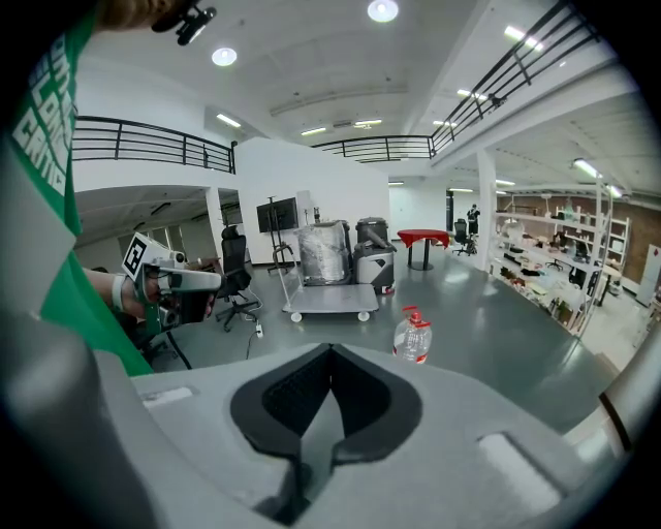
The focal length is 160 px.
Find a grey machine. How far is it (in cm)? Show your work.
Pixel: (373, 252)
Edges: (354, 253), (392, 256)
Size in pixels = √((392 - 354)² + (256 - 253)²) = 38 px
Actual size ≈ 51.8 cm
Distance = focal length · actual size / size in pixels = 160 · 51.8 / 38 = 218.1 cm
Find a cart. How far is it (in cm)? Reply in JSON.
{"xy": [334, 298], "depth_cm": 191.2}
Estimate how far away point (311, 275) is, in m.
2.350
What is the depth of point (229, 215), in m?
5.882
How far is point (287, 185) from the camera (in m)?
3.511
